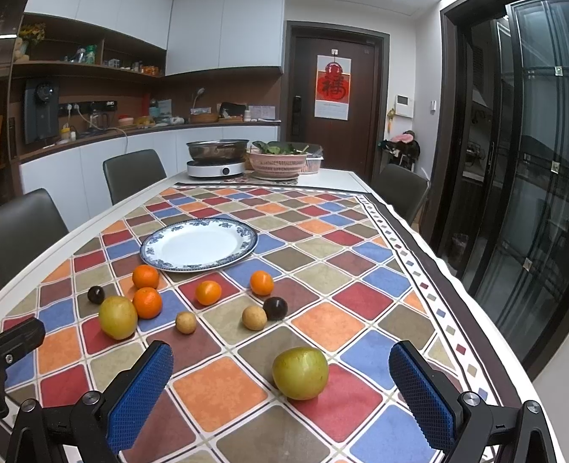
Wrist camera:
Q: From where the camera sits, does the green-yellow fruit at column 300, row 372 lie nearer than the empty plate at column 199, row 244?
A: yep
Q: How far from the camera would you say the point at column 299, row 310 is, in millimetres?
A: 318
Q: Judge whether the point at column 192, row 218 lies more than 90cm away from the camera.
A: nope
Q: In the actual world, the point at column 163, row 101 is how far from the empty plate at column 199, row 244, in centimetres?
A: 240.8
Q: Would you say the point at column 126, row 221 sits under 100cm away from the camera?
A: yep
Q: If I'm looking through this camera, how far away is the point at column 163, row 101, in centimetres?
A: 218.0
